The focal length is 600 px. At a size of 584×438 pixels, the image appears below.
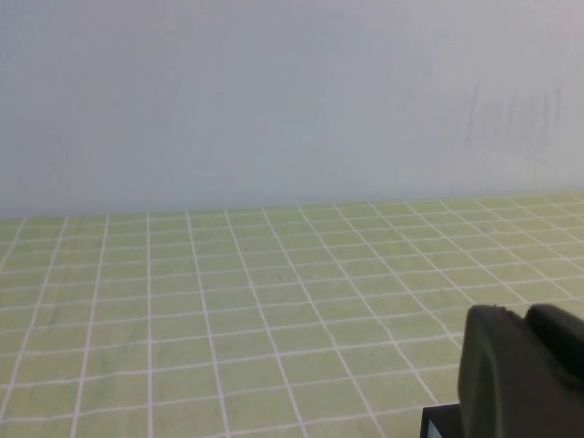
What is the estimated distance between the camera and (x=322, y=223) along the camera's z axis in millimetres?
723

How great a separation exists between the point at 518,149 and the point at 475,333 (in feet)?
2.547

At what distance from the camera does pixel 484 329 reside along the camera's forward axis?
103 mm

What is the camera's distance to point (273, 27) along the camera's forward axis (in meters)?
0.697

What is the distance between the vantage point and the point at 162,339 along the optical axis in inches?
19.53

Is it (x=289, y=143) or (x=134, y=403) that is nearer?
(x=134, y=403)

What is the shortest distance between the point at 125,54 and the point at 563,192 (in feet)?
1.987

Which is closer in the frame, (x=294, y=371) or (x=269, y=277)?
(x=294, y=371)

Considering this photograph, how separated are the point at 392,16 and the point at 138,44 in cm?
29.6

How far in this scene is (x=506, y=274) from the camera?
594 mm

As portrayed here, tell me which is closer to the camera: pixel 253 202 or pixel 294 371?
pixel 294 371

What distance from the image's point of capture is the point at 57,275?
600 millimetres

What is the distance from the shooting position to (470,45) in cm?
75.5

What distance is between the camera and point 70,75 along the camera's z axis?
677 mm

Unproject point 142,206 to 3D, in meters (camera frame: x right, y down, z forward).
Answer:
(-0.189, -0.016, 0.760)

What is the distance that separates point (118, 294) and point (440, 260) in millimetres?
322

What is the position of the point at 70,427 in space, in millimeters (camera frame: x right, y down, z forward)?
(-147, 139, 402)
